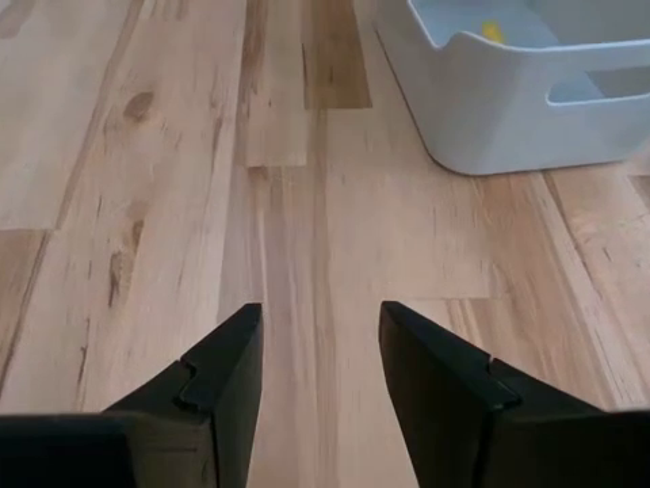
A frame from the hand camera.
Query: Measure the sideways offset of the white bin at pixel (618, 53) from the jaws.
Result: 12.7 cm to the right
Query: How much higher or lower than the tool line is the white bin, as seen by the wrist camera?
Result: 6.7 cm up
Query: What's the camera depth reading for the white bin?
Result: 17.9 cm
